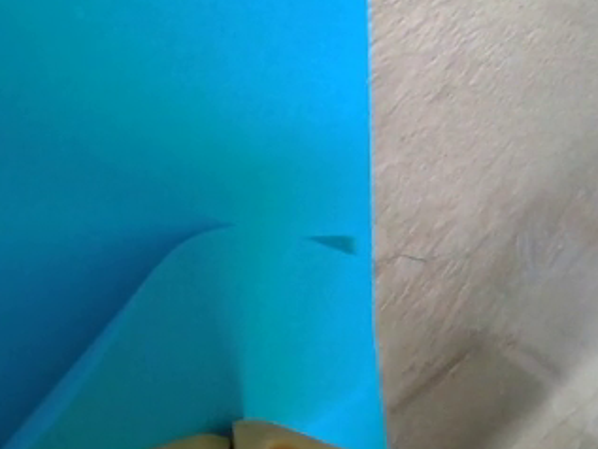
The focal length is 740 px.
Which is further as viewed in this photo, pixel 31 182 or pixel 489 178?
pixel 489 178

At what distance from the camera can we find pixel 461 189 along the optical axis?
0.368 feet

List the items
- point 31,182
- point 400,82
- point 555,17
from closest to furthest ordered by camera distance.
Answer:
1. point 31,182
2. point 400,82
3. point 555,17

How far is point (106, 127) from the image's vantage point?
6.3 cm

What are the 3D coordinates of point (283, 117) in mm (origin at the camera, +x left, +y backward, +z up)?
(2, -77, 11)

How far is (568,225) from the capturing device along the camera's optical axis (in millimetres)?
153

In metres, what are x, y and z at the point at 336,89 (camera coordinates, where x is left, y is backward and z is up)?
(-0.004, -0.081, 0.015)

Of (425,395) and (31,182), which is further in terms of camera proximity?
(425,395)

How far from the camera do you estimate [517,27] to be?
0.103 meters

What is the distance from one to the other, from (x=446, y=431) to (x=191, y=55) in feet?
0.365

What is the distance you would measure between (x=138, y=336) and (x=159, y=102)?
0.025 m

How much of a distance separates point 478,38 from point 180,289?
5.1 cm

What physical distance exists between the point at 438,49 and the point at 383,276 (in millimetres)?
33

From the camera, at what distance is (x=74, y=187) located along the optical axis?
0.208ft

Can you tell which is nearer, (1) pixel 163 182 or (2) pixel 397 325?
(1) pixel 163 182

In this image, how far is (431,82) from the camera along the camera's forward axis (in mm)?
93

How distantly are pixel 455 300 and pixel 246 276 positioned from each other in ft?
0.182

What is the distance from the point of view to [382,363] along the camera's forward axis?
0.388 feet

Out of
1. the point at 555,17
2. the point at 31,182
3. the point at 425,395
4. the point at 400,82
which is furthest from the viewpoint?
the point at 425,395

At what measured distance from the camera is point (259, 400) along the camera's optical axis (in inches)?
3.75

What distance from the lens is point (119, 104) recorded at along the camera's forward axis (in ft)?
0.206

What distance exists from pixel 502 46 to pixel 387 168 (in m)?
0.025

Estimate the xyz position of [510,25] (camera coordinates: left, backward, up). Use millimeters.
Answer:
(-28, -102, 27)
